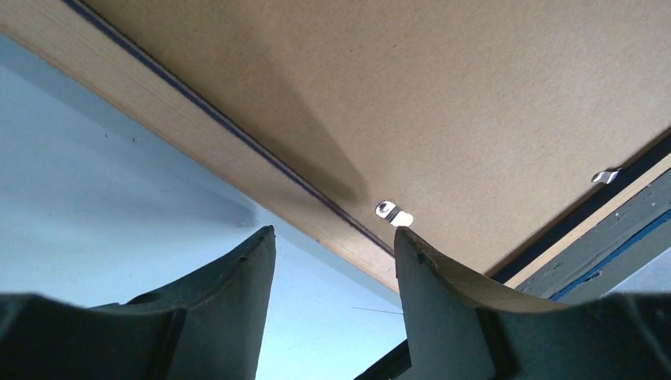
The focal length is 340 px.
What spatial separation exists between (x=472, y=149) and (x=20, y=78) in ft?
0.566

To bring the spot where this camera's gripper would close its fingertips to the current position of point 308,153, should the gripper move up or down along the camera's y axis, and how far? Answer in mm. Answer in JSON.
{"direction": "up", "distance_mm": 34}

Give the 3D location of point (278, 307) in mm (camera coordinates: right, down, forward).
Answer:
(-33, 66, 190)

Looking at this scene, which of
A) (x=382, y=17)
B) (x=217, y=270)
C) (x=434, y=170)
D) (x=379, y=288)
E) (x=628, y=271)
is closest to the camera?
(x=217, y=270)

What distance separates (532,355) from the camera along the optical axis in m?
0.050

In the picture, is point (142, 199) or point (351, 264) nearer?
point (142, 199)

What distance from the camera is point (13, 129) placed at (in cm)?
10.4

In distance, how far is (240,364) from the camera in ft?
0.309

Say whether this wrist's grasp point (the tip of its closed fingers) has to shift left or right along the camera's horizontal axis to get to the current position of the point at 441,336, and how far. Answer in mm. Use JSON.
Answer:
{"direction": "right", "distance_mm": 27}

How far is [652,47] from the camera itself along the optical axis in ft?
0.539

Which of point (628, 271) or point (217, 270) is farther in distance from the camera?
point (628, 271)

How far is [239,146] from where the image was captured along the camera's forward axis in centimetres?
12.3

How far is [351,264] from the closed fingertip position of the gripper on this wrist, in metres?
0.041

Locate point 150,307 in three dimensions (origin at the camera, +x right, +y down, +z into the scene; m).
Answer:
(-0.035, 0.022, 0.063)

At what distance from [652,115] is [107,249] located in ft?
0.955

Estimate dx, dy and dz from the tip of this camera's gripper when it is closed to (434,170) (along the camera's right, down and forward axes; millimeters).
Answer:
(48, -29, 16)

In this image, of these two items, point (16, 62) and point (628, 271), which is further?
point (628, 271)

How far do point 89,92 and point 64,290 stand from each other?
88 millimetres

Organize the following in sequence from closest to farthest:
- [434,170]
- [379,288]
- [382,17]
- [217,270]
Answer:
[217,270]
[382,17]
[434,170]
[379,288]

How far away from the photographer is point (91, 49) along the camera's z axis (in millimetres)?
92

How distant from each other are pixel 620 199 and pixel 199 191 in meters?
0.269

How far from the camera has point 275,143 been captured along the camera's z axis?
5.18 inches

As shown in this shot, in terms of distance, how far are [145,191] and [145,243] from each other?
0.025m

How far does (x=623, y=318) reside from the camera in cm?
3.5

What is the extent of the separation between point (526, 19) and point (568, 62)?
0.037 meters

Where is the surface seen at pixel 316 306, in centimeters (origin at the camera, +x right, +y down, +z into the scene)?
(-1.3, 6.9, 20.1)

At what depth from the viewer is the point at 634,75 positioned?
0.172 meters
